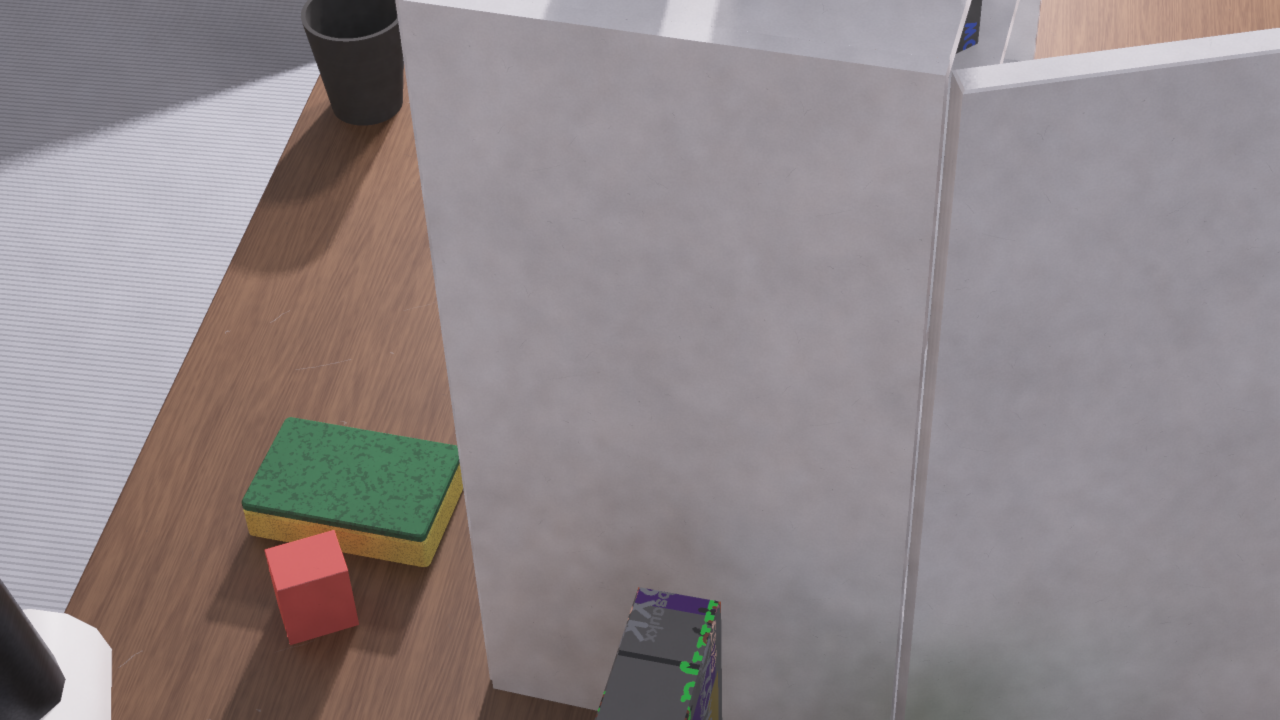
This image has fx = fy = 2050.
less depth (the point at (317, 490) vs the point at (311, 74)): the point at (317, 490)
larger camera distance the sponge at pixel (355, 490) or the cup at pixel (357, 63): the cup
nearer of the block at pixel (312, 587) and the point at (1218, 310): the point at (1218, 310)
distance camera to the point at (1014, 590): 90.9 centimetres
distance the block at pixel (312, 587) to the sponge at pixel (355, 490): 8.0 centimetres
depth of the point at (710, 485): 89.9 centimetres
